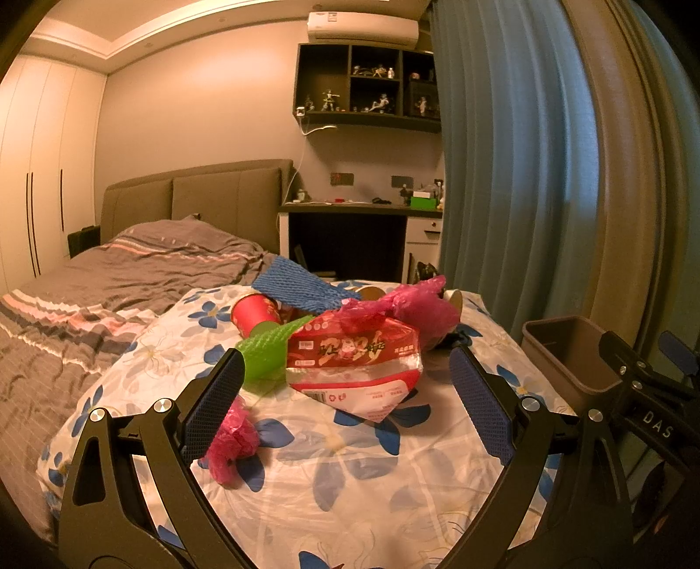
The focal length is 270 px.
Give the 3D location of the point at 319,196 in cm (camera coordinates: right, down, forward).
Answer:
(-20.7, -61.7, 194.5)

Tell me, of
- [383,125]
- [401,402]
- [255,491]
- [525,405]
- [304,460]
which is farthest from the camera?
[383,125]

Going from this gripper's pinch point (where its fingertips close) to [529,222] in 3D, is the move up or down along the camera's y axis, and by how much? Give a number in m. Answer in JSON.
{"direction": "up", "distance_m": 0.221}

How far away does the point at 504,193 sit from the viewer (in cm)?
83.2

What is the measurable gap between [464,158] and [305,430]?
52.45 inches

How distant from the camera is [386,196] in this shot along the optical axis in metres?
1.97

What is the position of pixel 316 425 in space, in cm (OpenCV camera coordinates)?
(-3.0, 14.3, 22.9)

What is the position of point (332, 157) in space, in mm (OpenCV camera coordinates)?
(-110, -907, 1853)

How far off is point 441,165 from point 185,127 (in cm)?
213.8

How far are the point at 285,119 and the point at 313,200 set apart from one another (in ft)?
2.26

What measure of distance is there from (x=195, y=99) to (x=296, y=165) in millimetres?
1139

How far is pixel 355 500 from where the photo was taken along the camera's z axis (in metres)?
0.16

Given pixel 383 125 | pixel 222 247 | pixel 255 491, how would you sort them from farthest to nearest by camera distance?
pixel 383 125 > pixel 222 247 > pixel 255 491

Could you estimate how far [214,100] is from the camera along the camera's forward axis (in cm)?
160.2

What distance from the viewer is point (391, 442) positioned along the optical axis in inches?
8.44

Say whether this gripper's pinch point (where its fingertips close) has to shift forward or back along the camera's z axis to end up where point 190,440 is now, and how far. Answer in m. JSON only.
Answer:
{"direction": "back", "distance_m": 0.072}

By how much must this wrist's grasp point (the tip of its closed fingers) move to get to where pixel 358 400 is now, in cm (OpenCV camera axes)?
(1.1, 8.3, 10.7)

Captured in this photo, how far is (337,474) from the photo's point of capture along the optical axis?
0.18 metres

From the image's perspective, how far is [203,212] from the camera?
165.2 cm

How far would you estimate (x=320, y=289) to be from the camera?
37.9 cm

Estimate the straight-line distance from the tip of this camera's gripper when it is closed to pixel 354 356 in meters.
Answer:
0.14

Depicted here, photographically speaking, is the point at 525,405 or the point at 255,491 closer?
the point at 525,405

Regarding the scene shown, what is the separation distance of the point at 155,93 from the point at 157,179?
0.90 meters

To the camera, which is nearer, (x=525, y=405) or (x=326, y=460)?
(x=525, y=405)

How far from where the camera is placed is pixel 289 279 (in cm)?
40.2

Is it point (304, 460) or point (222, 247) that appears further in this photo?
point (222, 247)

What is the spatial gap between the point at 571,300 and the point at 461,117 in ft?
3.41
